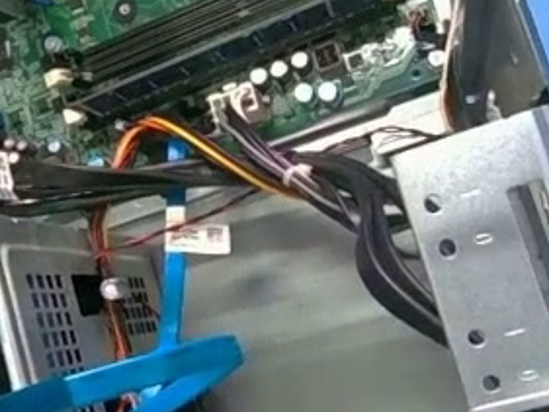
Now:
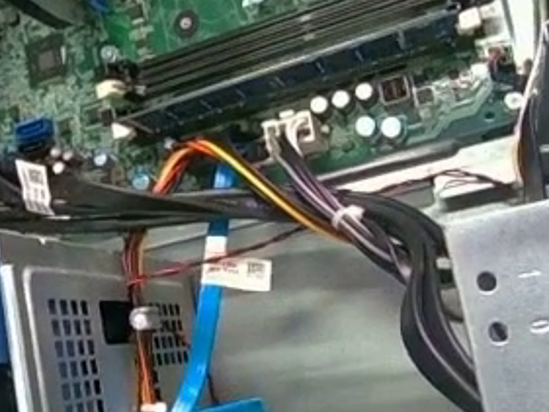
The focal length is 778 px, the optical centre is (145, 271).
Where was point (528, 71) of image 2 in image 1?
[447, 29]
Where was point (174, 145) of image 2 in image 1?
[126, 125]
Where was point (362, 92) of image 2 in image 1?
[298, 61]
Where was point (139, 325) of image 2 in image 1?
[110, 295]
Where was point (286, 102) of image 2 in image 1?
[227, 76]
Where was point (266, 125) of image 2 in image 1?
[211, 99]
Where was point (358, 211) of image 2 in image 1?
[306, 168]
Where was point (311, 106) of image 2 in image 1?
[251, 78]
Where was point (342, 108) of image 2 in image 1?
[280, 78]
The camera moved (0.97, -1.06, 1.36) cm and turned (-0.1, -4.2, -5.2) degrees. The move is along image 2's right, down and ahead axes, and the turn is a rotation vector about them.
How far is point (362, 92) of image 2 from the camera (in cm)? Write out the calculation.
In image 1: (298, 61)
Lens distortion: small
Without the rotation = (298, 61) rotated by (0.1, 4.2, 5.2) degrees = (377, 73)
Disparity in y = 73 - 92 = -19 px
Pixels from centre = 73 - 271 = -198 px
Depth = (focal length * move down - pixels from centre * move ahead) / disparity = (778 * (-1.06) - (-198) * 1.36) / (-19) = (-824.68 - (-269.28)) / (-19) = -555.4 / (-19) = 29.2 cm
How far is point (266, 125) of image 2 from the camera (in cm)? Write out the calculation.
In image 1: (211, 99)
Lens distortion: small
Without the rotation = (211, 99) rotated by (0.1, 4.2, 5.2) degrees = (284, 105)
Disparity in y = 105 - 125 = -20 px
Pixels from centre = 105 - 271 = -166 px
Depth = (focal length * move down - pixels from centre * move ahead) / disparity = (778 * (-1.06) - (-166) * 1.36) / (-20) = (-824.68 - (-225.76)) / (-20) = -598.92 / (-20) = 29.9 cm
